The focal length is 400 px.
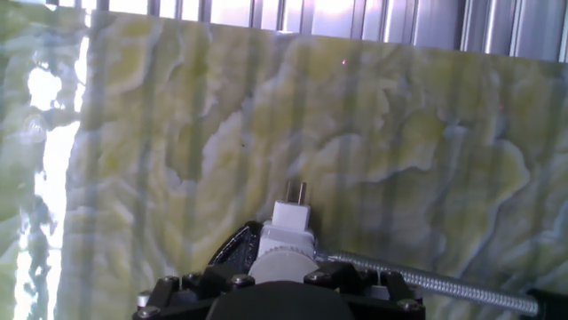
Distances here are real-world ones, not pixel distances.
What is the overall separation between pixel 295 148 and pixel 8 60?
23.9 centimetres

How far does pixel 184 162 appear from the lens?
12.74 inches

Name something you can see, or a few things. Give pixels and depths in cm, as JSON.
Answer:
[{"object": "small white rounded light bulb", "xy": [283, 265], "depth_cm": 23.7}]

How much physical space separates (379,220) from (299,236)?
71mm

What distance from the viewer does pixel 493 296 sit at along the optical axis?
32.5 centimetres

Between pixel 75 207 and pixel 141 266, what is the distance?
7.1cm

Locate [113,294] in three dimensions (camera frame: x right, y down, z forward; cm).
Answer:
(-14.3, 11.4, 33.3)

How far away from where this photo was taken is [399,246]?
32.7 centimetres

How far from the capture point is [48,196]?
0.33 metres

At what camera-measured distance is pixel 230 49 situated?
12.45 inches

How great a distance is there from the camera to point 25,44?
0.32 meters

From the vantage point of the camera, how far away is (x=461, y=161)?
321 mm

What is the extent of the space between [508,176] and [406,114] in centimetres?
9.6

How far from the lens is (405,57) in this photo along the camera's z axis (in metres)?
0.32

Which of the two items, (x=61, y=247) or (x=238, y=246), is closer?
(x=238, y=246)

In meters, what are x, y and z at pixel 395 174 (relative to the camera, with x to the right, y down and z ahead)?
(0.087, 0.015, 0.322)
